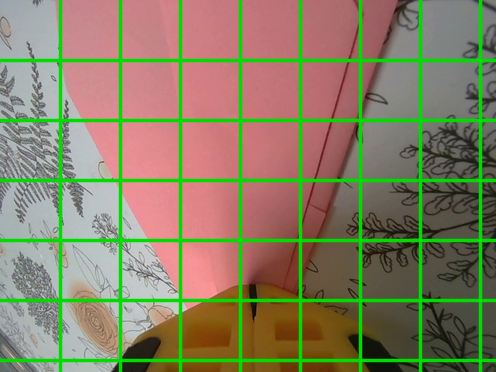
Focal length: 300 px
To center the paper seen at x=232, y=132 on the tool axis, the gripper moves 0.6cm to the left and 5.1cm up.
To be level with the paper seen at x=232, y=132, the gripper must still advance 0.8cm.
